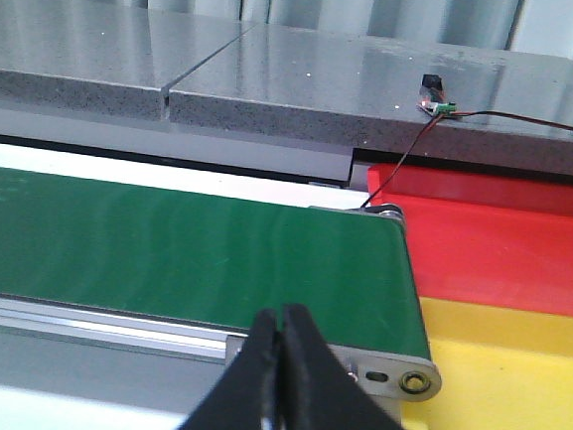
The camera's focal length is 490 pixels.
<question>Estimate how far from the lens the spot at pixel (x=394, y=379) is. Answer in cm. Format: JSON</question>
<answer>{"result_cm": 26.0}</answer>
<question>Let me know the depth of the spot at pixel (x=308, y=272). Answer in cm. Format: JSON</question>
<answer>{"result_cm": 31.5}</answer>
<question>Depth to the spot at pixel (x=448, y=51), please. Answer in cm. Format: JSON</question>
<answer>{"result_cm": 98.2}</answer>
